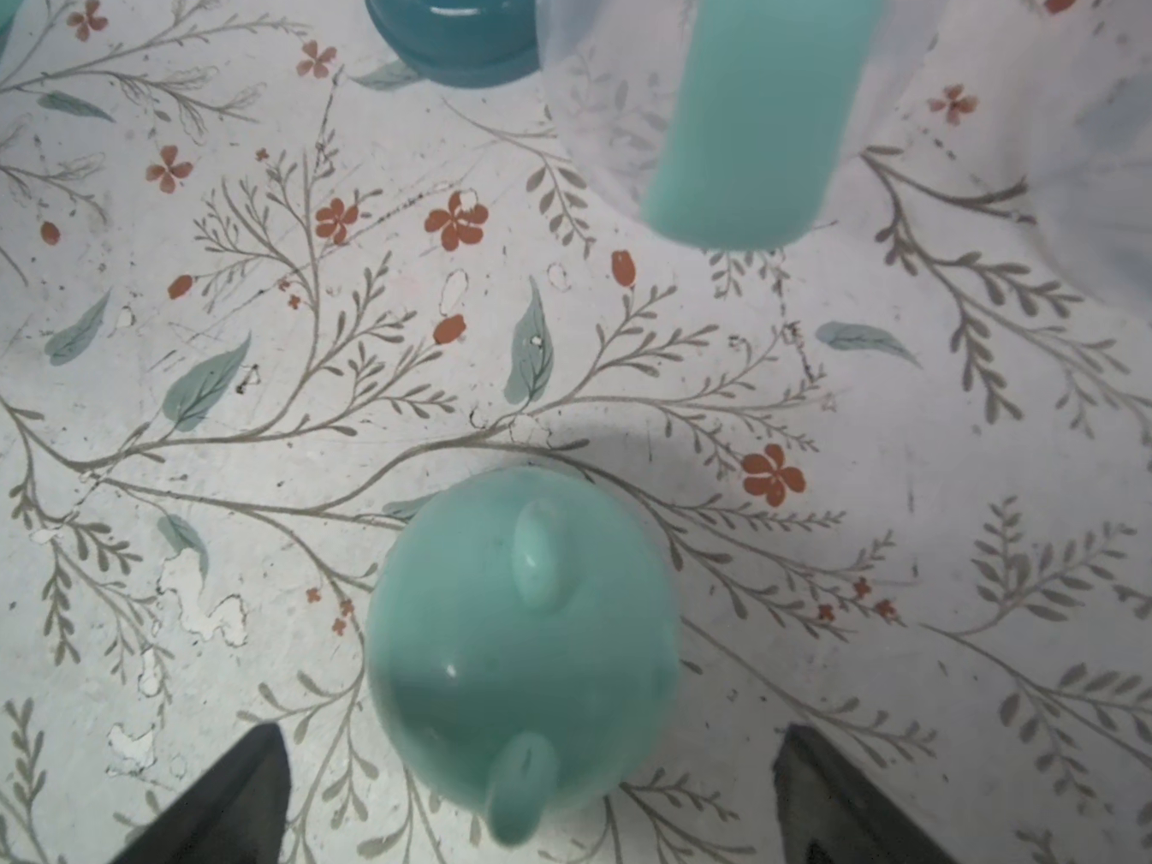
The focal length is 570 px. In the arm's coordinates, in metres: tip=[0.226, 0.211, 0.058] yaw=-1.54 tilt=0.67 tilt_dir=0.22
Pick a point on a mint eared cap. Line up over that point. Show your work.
Mint eared cap: at (520, 636)
Where the gripper would land: (537, 763)
Gap right in the image: about -0.002 m
Gap up in the image: about 0.020 m
Image right, in the arm's axes = (cos(yaw), sin(yaw)) = (cos(-1.54), sin(-1.54)) = (0.031, -1.000)
Image up, in the arm's axes = (-sin(yaw), cos(yaw)) = (1.000, 0.031)
Move = gap right * image right + gap up * image up = -0.002 * (0.031, -1.000) + 0.020 * (1.000, 0.031) = (0.020, 0.003) m
Goal = tip + move = (0.226, 0.211) + (0.020, 0.003) = (0.246, 0.214) m
Distance to move = sqrt(0.020^2 + 0.003^2) = 0.02022 m
Lined up to begin with (within 0.02 m)? 0.02022 >= 0.02, so no
